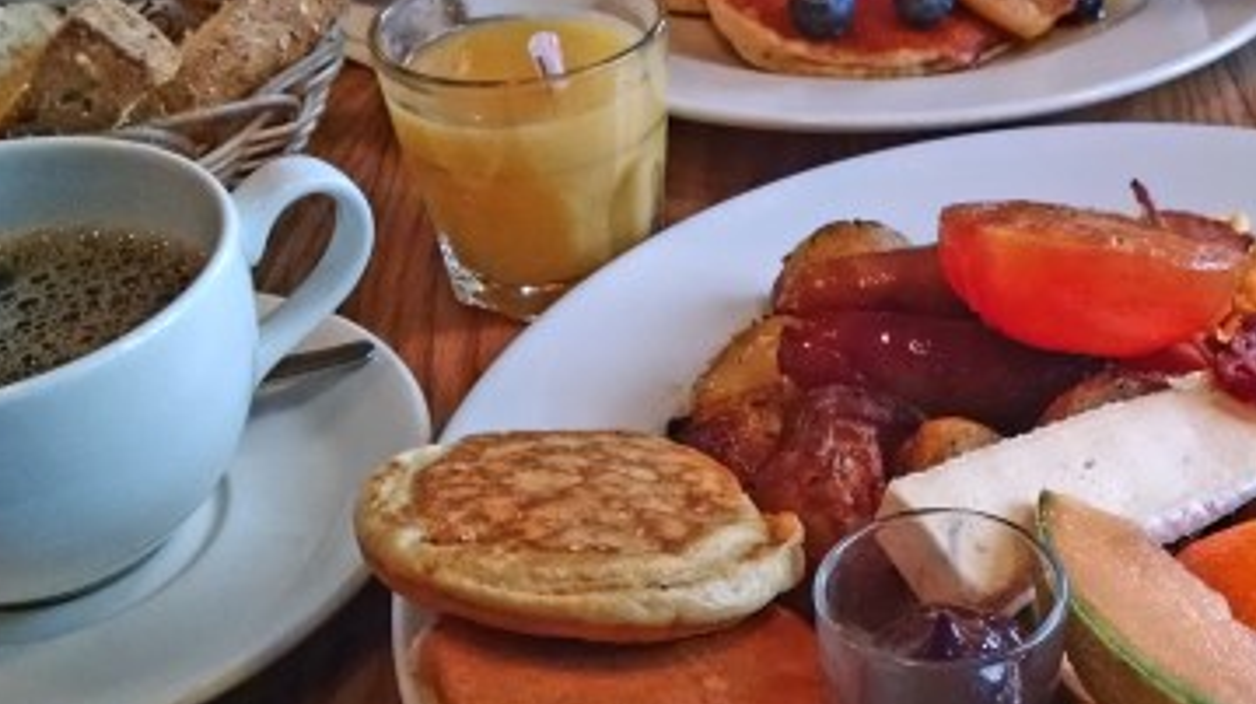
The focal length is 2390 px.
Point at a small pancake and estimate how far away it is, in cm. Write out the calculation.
Location: (575, 534)
Edge pixels: (355, 516), (802, 555)
Span in the image = sqrt((802 - 355)^2 + (555 - 516)^2) = 449 px
True span: about 8.7 cm
Distance from the camera = focal length * true span / span in the image = 2390 * 8.7 / 449 = 46.3 cm
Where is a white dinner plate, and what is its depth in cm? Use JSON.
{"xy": [1030, 78], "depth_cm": 68.6}
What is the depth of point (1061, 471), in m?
0.505
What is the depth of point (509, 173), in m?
0.587
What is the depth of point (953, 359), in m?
0.554
